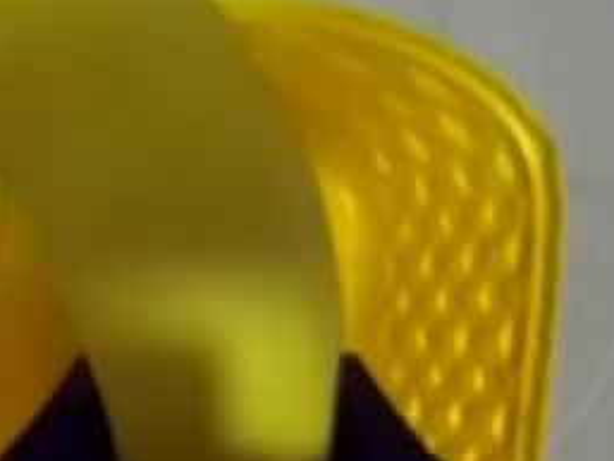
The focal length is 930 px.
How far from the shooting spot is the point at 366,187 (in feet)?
1.200

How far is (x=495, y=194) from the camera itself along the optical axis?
1.028 feet

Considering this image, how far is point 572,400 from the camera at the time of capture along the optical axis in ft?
1.310

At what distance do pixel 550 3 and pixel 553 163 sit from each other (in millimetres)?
154

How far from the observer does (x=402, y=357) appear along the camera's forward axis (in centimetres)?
35.1

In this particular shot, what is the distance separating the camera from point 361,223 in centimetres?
37.1

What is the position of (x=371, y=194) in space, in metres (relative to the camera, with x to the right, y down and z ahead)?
(0.025, -0.014, 0.366)

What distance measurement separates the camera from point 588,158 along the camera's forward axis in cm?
41.6

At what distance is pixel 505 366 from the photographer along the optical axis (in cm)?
30.4

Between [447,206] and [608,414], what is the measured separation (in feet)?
0.477

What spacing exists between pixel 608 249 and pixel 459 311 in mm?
121

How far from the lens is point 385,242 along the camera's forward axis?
1.194ft

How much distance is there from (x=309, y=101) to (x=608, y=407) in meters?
0.200

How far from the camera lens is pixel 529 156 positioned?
298 millimetres

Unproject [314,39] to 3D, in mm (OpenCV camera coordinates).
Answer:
(2, -61, 291)

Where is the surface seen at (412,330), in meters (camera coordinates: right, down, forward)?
(0.040, 0.038, 0.348)
